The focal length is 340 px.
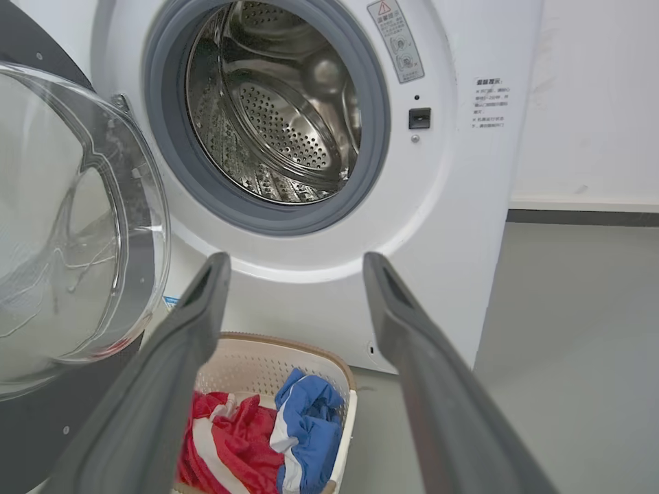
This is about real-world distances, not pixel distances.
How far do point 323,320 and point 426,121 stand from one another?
0.358 m

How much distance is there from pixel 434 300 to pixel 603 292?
0.530m

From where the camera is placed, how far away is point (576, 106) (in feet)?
2.724

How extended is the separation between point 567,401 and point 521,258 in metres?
0.394

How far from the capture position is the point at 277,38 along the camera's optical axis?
0.692 metres

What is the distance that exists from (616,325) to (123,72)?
97.5 centimetres

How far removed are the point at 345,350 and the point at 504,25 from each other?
20.26 inches

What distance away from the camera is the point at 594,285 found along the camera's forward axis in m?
0.811

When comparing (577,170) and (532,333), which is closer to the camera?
(532,333)

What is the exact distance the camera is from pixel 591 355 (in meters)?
0.668

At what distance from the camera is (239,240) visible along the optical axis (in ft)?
1.819

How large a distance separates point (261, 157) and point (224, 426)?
592 millimetres

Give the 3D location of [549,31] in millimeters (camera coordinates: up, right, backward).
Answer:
(460, 466, -751)

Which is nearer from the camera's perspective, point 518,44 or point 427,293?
point 518,44

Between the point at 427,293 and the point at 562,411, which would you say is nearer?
the point at 427,293

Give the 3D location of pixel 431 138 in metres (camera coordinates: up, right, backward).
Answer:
(0.120, 0.111, -0.389)

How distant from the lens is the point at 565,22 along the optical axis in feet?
2.437

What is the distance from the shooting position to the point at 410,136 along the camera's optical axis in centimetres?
39.4

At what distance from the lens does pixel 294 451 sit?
17.78 inches

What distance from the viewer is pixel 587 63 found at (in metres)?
0.778

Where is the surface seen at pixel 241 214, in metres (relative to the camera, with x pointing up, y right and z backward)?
(0.052, -0.142, -0.530)

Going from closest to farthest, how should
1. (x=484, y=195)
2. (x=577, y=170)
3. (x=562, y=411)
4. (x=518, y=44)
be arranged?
(x=518, y=44) → (x=484, y=195) → (x=562, y=411) → (x=577, y=170)

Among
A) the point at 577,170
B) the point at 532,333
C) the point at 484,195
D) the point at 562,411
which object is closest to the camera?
the point at 484,195
